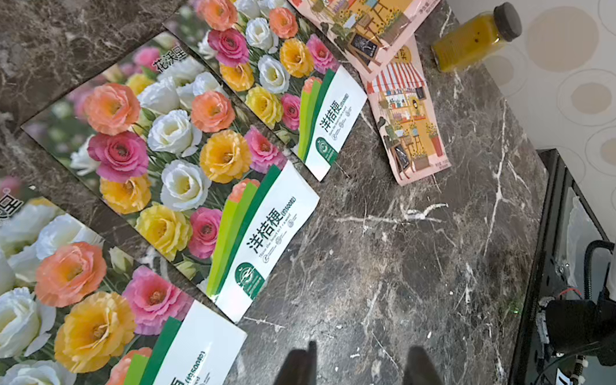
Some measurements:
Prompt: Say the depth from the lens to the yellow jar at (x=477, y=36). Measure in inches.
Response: approximately 17.4 inches

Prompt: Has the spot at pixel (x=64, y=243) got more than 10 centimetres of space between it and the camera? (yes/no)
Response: yes

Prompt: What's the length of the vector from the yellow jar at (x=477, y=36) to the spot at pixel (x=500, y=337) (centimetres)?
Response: approximately 34.7 centimetres

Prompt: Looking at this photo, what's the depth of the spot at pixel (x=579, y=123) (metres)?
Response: approximately 0.621 metres

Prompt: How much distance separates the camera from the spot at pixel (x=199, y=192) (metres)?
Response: approximately 0.289 metres

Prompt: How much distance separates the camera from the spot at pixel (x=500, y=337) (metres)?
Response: approximately 0.466 metres

